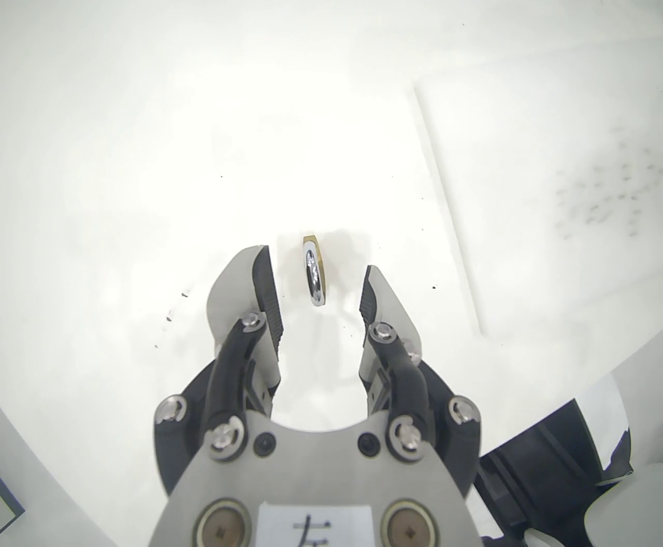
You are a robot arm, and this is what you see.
point (293, 217) depth estimate: 18.2 cm
farther from viewpoint the lock @ (314, 273) vs point (169, 220): Point (169, 220)
nearer of point (559, 477) and point (239, 146): Point (239, 146)
the lock @ (314, 273) → point (169, 220) length: 13.0 cm
range to point (230, 177): 17.8 cm
depth at point (531, 332): 19.7 cm
distance from camera to point (533, 384): 20.4 cm
